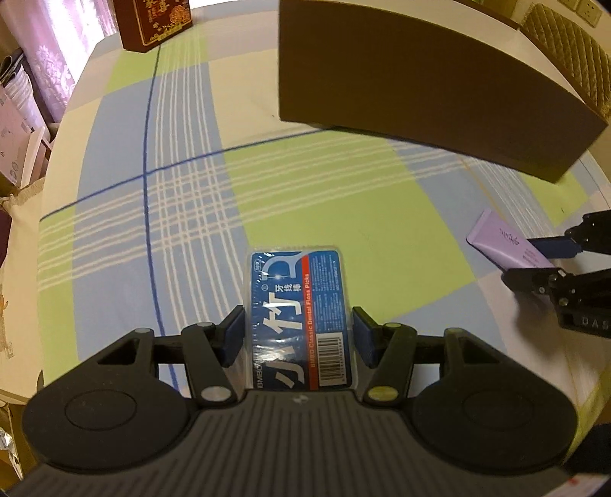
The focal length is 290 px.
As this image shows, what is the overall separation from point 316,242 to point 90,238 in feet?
0.599

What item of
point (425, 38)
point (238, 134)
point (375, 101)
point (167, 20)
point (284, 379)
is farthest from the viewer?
point (167, 20)

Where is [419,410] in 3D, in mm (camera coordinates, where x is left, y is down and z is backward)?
(-26, 37, -51)

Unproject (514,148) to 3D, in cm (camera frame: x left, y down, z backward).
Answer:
(-22.0, -9.6, -21.8)

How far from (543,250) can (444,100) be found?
0.526ft

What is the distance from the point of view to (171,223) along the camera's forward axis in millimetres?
197

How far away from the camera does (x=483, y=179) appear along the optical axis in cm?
23.2

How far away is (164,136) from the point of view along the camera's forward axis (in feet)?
0.769

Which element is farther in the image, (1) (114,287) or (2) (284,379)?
(1) (114,287)

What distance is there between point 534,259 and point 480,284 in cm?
5.7

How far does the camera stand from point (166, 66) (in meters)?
0.292

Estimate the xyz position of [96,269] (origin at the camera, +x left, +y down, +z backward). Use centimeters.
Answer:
(15.5, 2.0, -17.6)

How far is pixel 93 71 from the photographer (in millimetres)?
299

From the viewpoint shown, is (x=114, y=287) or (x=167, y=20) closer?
(x=114, y=287)

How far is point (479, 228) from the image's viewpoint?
203 millimetres

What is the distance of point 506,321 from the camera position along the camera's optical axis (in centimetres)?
17.1

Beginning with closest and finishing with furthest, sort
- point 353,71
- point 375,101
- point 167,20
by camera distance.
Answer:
1. point 353,71
2. point 375,101
3. point 167,20

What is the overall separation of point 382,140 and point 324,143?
57 mm

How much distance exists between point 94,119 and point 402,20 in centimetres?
33.1

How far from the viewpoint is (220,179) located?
215 millimetres

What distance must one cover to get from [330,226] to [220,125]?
142 mm

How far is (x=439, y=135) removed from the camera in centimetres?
23.1

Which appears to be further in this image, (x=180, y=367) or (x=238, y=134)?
(x=238, y=134)
